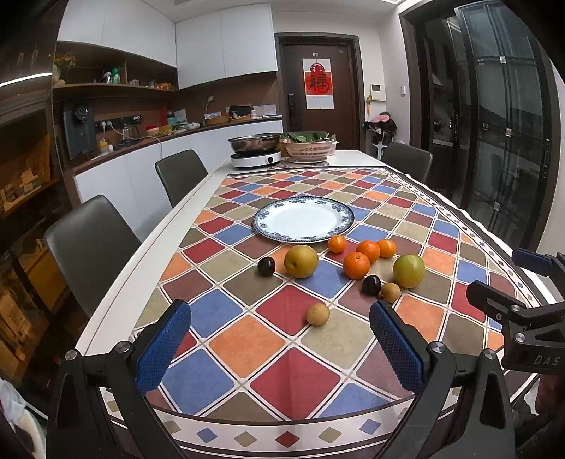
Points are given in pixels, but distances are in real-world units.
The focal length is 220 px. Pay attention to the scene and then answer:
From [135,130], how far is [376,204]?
1.783m

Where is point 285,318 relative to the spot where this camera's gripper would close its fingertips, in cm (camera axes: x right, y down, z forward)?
(0.7, 6.2, 12.6)

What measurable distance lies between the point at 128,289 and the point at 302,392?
33.4 cm

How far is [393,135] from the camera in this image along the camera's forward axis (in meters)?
1.907

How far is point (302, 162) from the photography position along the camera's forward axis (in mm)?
961

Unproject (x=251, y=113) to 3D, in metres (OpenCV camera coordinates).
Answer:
(-0.303, -1.328, 1.991)

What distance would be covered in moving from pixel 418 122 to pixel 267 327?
2.199 meters

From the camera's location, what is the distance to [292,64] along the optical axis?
1898mm

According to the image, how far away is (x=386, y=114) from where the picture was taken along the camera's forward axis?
192.7cm

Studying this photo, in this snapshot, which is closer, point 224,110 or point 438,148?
point 438,148

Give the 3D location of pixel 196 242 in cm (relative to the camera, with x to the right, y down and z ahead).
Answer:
(-17.5, 0.4, 43.4)

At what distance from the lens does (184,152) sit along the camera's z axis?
40.67 inches

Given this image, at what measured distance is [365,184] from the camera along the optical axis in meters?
0.660

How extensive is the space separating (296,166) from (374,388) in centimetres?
91.8

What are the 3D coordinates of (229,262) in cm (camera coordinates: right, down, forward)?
(-8.6, 3.9, 36.4)

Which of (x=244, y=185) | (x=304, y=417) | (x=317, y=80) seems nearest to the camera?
(x=304, y=417)

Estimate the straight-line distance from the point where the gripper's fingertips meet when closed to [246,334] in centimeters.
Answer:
13.9

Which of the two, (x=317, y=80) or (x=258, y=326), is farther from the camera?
(x=317, y=80)

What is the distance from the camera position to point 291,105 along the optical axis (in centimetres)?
216.6

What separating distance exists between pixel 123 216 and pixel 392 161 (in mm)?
1399

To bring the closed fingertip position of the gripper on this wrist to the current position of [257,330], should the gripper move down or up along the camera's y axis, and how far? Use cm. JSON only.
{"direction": "down", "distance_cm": 7.4}

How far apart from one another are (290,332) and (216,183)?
711mm

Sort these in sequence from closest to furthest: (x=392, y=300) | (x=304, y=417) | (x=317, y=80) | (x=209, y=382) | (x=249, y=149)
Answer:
1. (x=304, y=417)
2. (x=209, y=382)
3. (x=392, y=300)
4. (x=249, y=149)
5. (x=317, y=80)

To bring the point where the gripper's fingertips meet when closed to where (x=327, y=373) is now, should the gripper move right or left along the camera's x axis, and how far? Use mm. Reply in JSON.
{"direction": "right", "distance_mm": 48}

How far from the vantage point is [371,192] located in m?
0.603

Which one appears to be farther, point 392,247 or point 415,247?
point 415,247

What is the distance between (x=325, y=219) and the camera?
1.532 feet
